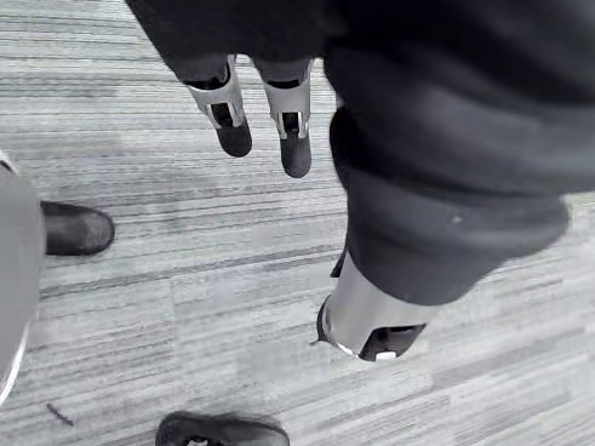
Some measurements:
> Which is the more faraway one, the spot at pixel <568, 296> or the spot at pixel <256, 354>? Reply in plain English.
the spot at pixel <568, 296>
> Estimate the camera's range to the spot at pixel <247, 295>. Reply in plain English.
It's about 58.2 centimetres away.
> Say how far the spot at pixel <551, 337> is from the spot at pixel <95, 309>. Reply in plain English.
That's roughly 87.8 centimetres.
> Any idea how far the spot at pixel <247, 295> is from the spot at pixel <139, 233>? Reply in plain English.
They're about 18.0 centimetres apart.
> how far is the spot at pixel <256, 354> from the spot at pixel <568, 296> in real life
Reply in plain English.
Roughly 70.6 centimetres.
